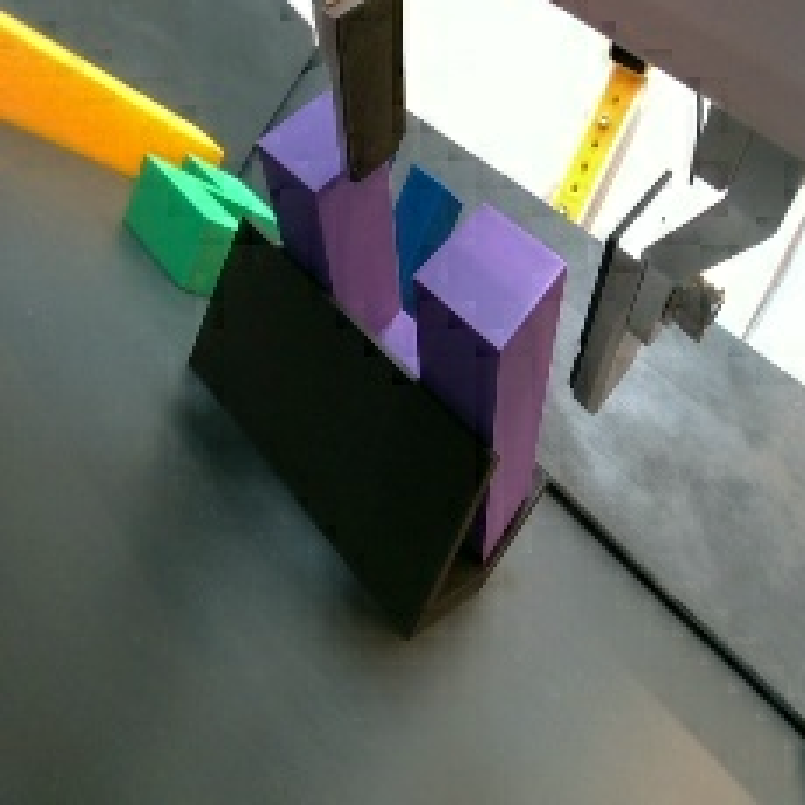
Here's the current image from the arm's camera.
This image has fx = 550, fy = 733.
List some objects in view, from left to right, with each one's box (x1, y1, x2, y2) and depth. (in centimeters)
- yellow block: [0, 10, 224, 178], 30.5 cm
- green block: [126, 158, 238, 294], 27.1 cm
- green block: [182, 158, 280, 245], 34.3 cm
- black holder: [189, 224, 546, 637], 17.1 cm
- purple block: [259, 91, 399, 336], 17.7 cm
- purple block: [378, 312, 420, 378], 21.9 cm
- blue block: [396, 164, 462, 315], 36.2 cm
- purple block: [416, 206, 567, 560], 14.1 cm
- yellow block: [553, 63, 648, 224], 56.2 cm

